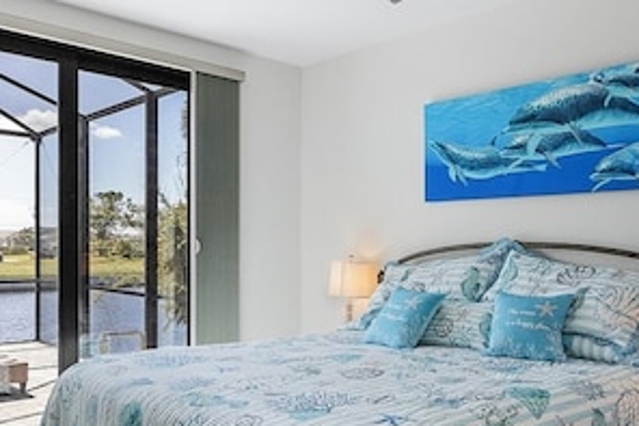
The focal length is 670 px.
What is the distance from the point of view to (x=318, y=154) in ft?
16.8

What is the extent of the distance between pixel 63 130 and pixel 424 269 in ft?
7.66

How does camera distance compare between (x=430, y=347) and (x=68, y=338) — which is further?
(x=68, y=338)

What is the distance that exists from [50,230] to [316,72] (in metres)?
2.17

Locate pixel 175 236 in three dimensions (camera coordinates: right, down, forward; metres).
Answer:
(-0.95, 0.17, 4.74)

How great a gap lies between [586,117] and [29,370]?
3526mm

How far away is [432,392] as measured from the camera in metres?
2.22

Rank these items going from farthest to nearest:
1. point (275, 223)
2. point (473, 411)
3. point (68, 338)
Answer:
1. point (275, 223)
2. point (68, 338)
3. point (473, 411)

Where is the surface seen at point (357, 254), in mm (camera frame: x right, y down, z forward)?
(287, 295, 4732)

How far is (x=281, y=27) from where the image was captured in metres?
4.35

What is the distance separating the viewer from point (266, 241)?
5.07 m

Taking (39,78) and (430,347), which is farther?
(39,78)

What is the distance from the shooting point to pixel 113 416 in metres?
2.38

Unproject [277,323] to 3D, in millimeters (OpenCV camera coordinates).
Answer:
(-293, 835, 5085)

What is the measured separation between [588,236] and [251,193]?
2537 mm

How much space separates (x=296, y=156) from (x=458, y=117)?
1647 millimetres

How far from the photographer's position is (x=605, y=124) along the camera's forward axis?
324cm

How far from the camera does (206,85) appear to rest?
4.79 meters

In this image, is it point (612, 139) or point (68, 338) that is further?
point (68, 338)

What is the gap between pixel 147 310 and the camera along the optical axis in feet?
15.1

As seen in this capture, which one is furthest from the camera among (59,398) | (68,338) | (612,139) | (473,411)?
(68,338)

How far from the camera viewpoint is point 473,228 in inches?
154

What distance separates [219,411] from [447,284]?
5.76 feet
